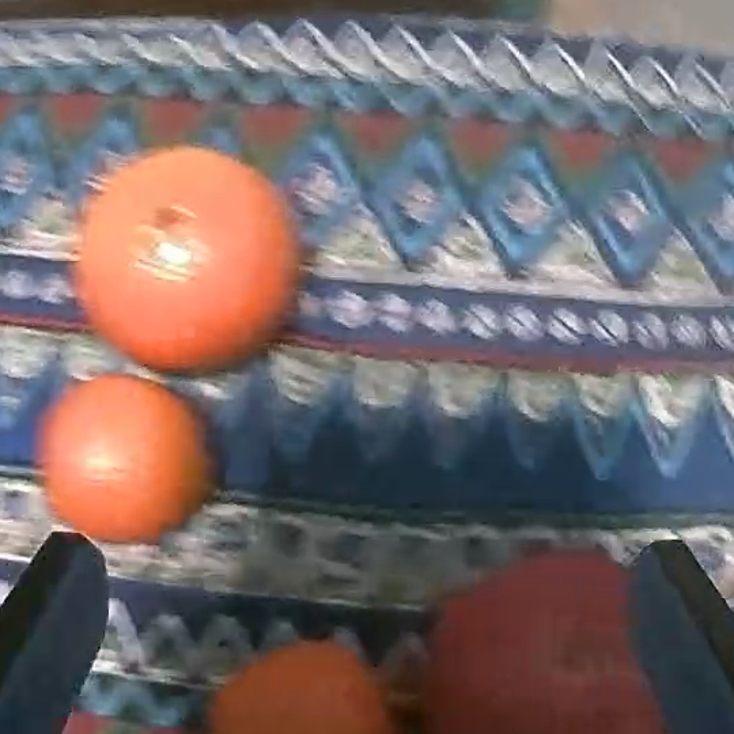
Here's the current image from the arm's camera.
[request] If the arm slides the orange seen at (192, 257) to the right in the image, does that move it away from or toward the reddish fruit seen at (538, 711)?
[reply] Toward
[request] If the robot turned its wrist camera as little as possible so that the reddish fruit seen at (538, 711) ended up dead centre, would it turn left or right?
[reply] Right
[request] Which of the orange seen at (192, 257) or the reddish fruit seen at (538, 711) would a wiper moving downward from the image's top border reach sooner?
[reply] The orange
